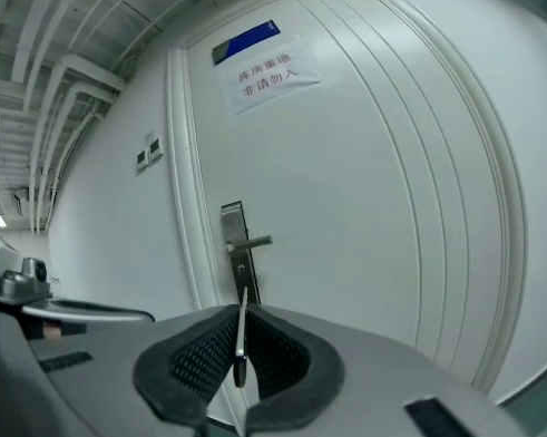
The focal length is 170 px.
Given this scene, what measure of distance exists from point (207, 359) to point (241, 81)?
692 mm

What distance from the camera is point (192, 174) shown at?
1.733 feet

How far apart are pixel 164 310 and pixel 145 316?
68.3cm

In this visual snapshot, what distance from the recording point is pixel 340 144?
41.0cm

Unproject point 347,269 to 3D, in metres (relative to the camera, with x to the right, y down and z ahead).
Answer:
(0.186, 0.124, 0.403)

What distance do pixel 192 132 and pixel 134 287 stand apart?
0.812 meters

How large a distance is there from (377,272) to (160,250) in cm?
74.0

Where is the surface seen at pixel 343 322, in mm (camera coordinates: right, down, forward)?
(195, 273, 397)

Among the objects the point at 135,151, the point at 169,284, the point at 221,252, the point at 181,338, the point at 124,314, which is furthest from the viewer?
the point at 135,151

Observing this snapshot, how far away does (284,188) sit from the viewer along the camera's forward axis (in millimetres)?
451

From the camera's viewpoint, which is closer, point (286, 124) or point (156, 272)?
point (286, 124)

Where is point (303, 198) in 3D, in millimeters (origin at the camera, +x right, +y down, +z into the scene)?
(78, -51, 437)

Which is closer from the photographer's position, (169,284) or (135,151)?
(169,284)

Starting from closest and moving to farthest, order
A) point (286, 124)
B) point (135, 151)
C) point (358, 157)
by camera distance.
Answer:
1. point (358, 157)
2. point (286, 124)
3. point (135, 151)

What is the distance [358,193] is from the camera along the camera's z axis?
0.400 metres

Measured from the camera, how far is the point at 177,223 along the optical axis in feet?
1.806

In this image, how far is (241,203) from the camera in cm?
48.5

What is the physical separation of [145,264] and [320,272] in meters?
0.733

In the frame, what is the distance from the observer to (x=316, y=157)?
0.427 m

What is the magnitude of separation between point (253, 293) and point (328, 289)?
0.682 feet

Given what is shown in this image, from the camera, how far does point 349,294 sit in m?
0.398

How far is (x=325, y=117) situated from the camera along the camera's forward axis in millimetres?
418
